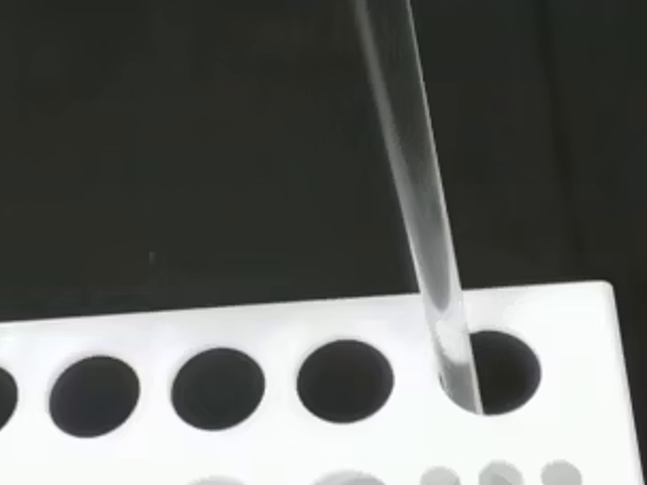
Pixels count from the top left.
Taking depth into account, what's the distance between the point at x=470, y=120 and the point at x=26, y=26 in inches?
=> Just about 6.5 inches.
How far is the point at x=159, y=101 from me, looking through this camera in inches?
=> The depth is 17.6 inches.
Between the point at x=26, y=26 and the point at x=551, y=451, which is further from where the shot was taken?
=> The point at x=26, y=26 sits farther back.
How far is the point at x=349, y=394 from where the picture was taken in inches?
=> It's about 15.0 inches away.
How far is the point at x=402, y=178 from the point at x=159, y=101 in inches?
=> Looks like 9.4 inches.
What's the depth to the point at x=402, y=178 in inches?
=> It's roughly 8.7 inches from the lens.
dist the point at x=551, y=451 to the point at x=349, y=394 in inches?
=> approx 4.5 inches
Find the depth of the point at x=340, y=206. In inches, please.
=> I'd estimate 16.5 inches.
